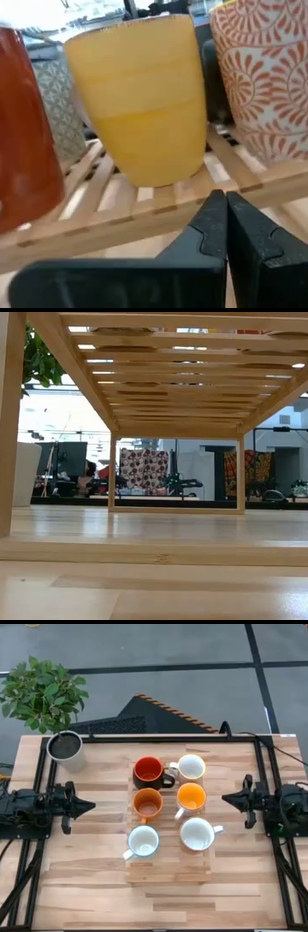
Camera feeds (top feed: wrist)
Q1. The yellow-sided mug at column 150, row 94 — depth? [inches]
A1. Approximately 6.5 inches

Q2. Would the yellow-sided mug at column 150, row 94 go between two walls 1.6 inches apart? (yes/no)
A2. No

